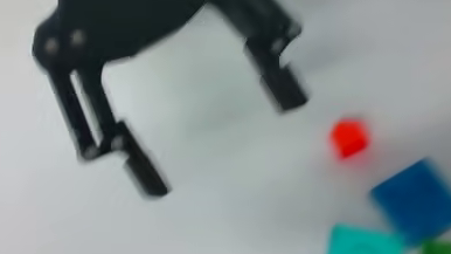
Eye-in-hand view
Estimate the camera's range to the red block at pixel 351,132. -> It's 34.2 cm away.
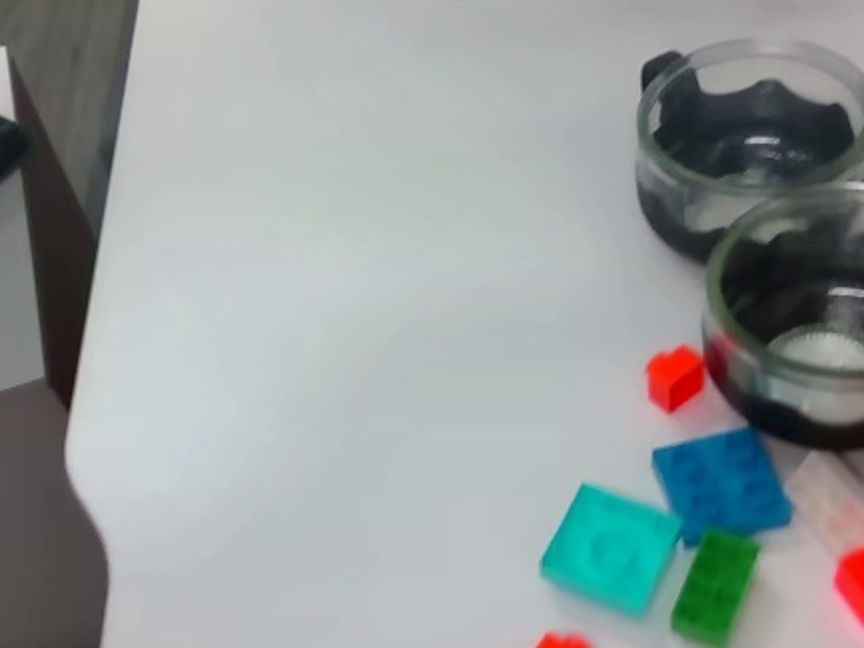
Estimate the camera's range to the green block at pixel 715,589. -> It's 34.0 cm away.
